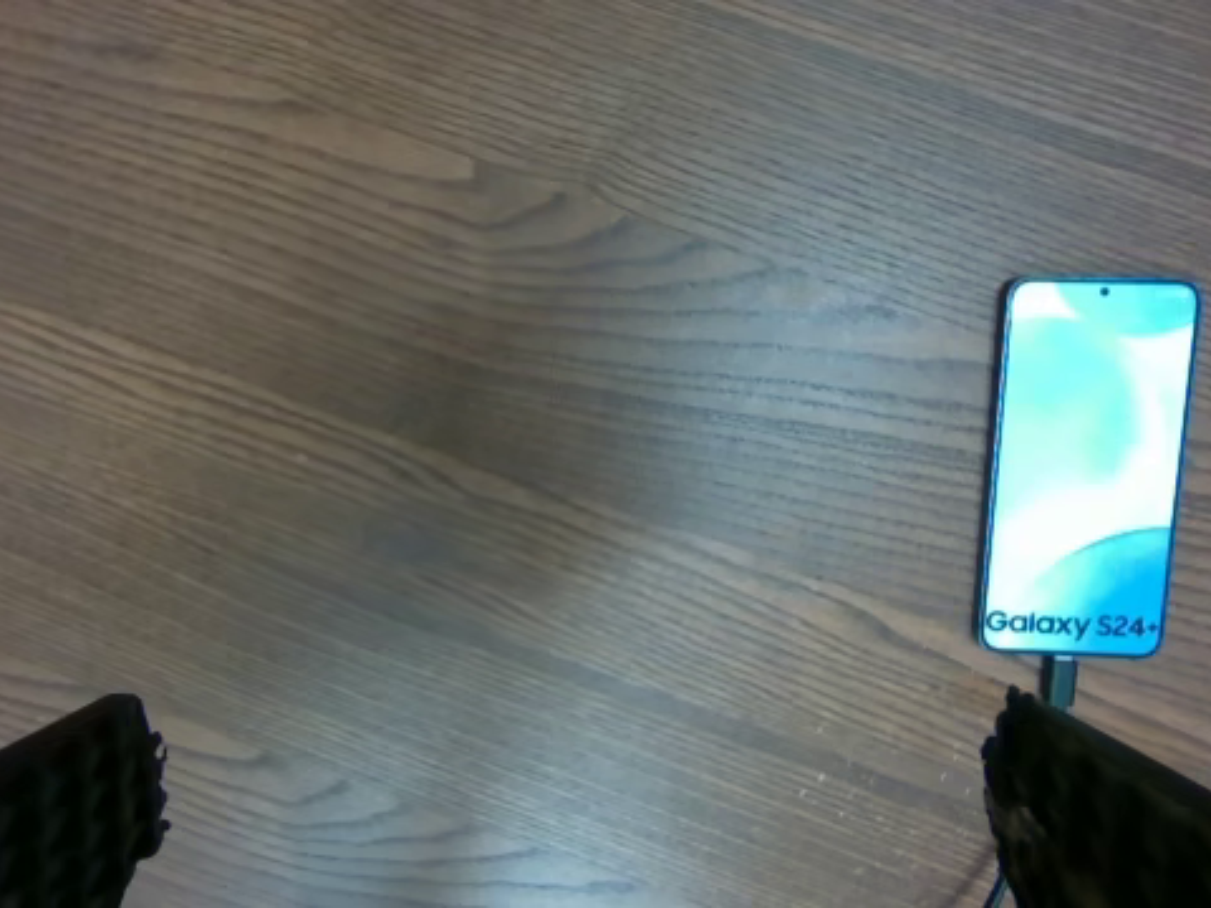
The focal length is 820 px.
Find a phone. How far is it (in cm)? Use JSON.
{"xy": [1096, 349], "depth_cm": 33.0}
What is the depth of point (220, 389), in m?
0.363
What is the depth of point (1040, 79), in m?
0.328
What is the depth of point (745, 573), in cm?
35.8
